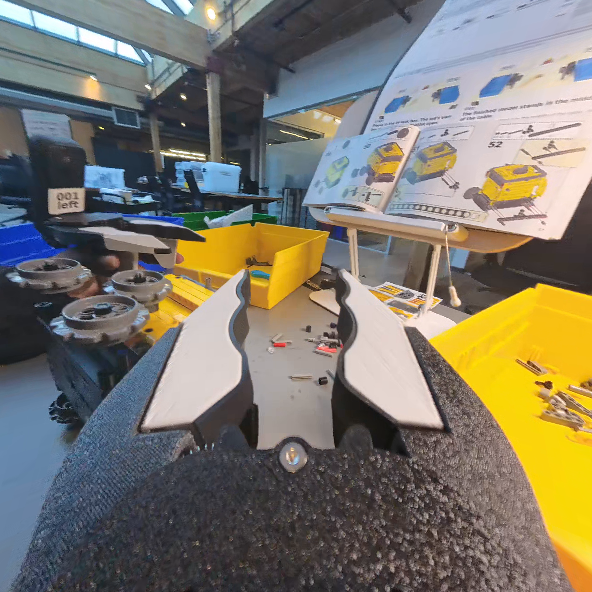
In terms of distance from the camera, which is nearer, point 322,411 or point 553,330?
point 322,411

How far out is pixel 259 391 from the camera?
0.253 metres

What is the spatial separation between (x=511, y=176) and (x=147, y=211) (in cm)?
247.2

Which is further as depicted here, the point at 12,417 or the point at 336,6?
the point at 336,6

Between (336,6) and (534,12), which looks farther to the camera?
(336,6)

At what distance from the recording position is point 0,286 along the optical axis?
0.277 meters

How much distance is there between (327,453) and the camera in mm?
52

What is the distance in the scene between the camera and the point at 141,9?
3.934 metres

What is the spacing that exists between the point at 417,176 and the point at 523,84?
0.137 metres

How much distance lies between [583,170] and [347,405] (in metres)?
0.338

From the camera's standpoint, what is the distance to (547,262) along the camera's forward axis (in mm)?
1625

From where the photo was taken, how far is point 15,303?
290 millimetres

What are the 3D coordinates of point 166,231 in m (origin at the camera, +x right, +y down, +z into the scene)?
(-0.158, -0.079, 0.303)

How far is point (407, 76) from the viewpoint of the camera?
392 mm

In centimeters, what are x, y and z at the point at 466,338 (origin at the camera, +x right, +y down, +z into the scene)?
(14.1, 3.5, 20.5)

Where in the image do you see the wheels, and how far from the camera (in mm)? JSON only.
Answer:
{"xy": [100, 317], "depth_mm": 124}

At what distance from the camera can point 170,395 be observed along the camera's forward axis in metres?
0.068

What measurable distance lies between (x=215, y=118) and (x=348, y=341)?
6.207 m

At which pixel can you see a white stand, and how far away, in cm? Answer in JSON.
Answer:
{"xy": [394, 224], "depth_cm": 33.9}

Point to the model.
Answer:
(166,307)
